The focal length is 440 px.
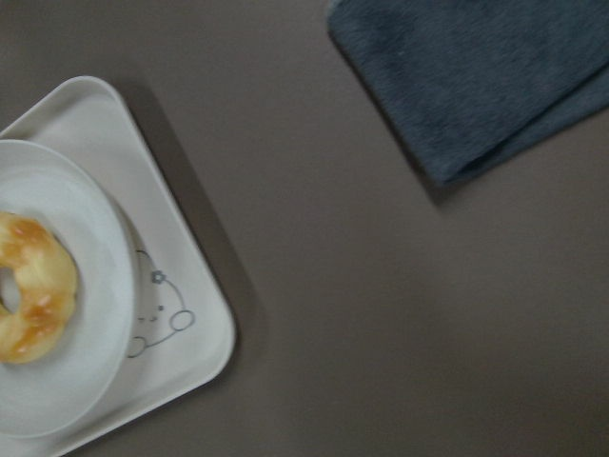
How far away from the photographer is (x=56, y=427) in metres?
0.290

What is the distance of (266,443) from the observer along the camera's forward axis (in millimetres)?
273

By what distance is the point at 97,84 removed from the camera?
11.27 inches

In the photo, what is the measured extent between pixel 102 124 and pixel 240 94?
102 millimetres

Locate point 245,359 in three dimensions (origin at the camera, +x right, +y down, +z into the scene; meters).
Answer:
(-0.038, 0.083, 0.275)

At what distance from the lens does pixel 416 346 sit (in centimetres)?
24.7

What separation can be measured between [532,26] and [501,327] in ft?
0.510

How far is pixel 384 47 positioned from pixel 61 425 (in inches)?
12.25

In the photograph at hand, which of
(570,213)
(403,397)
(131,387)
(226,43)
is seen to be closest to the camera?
(570,213)

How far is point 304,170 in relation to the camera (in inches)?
10.31

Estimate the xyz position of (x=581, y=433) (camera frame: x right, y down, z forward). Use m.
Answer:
(0.142, 0.106, 0.225)

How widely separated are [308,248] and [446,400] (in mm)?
114

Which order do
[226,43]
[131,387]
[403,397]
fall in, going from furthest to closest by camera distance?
[131,387], [226,43], [403,397]

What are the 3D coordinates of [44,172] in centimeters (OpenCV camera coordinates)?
(-18.6, -3.9, 31.3)

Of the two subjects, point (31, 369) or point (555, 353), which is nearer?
point (555, 353)

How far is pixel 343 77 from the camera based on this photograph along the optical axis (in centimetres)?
25.3

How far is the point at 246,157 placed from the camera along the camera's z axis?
271mm

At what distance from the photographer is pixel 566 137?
0.727 ft

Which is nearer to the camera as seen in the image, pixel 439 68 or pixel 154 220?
pixel 439 68

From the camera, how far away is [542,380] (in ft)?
0.752

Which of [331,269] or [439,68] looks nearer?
[439,68]

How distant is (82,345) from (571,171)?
31.7cm

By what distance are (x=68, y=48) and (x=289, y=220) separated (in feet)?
0.661
